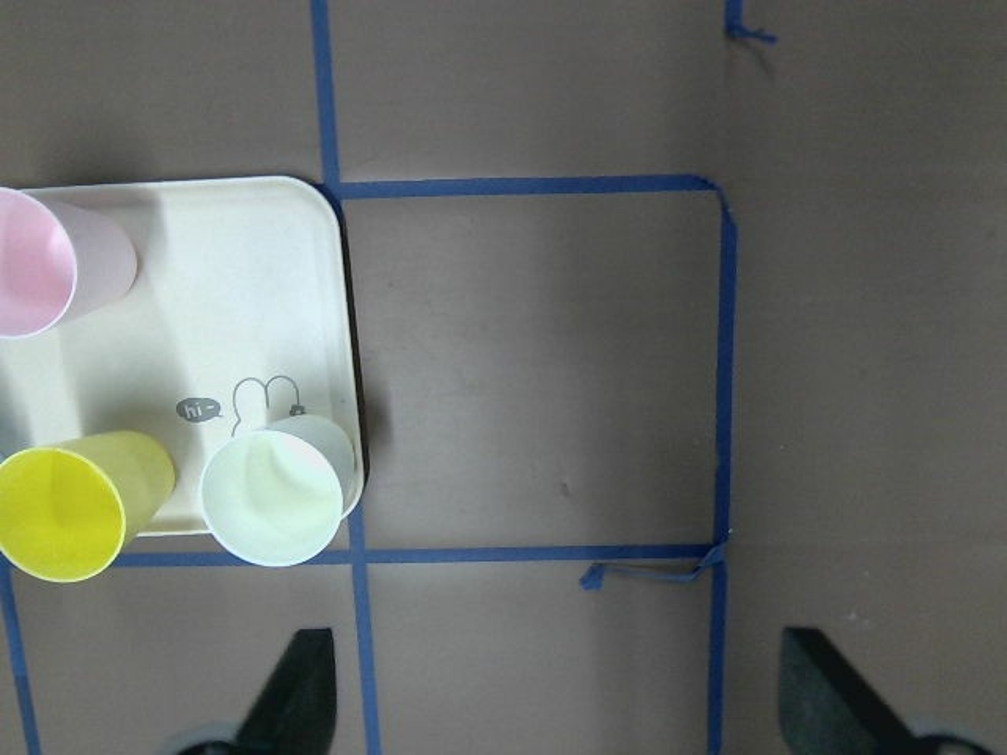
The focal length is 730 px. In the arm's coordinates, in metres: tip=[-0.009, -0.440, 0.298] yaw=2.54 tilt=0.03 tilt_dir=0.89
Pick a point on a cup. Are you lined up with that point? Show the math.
Cup: pixel (79, 499)
Going straight down, the gripper lands at: (531, 401)
Offset right in the image ≈ -0.281 m
Offset up in the image ≈ -0.052 m
Image right, in the arm's axes = (cos(yaw), sin(yaw)) = (cos(2.54), sin(2.54)) = (-0.824, 0.566)
Image up, in the arm's axes = (-sin(yaw), cos(yaw)) = (-0.566, -0.824)
Move = offset right × image right + offset up × image up = -0.281 × (-0.824, 0.566) + (-0.052) × (-0.566, -0.824) = (0.261, -0.116) m
New position = tip + move = (-0.009, -0.440) + (0.261, -0.116) = (0.252, -0.556) m
Distance to move = √(0.261² + (-0.116)²) = 0.286 m
Lined up (within 0.02 m)? 0.286 ≥ 0.02, so no
